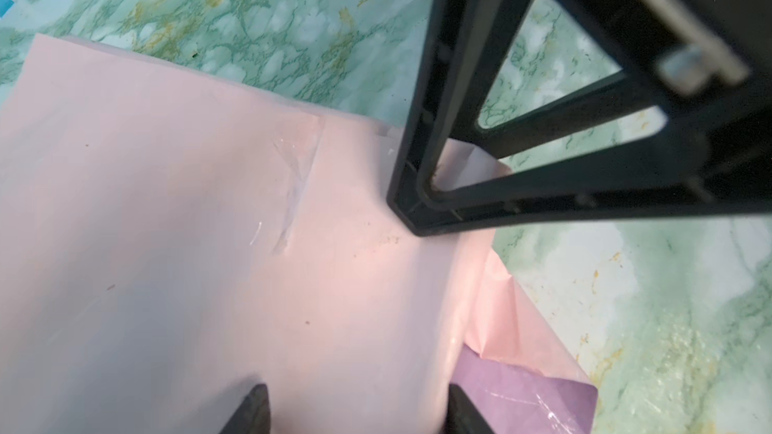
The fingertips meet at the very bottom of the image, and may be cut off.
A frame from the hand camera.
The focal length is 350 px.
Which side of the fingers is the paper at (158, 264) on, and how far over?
left by 61 millimeters
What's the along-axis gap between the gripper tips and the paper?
29 millimeters
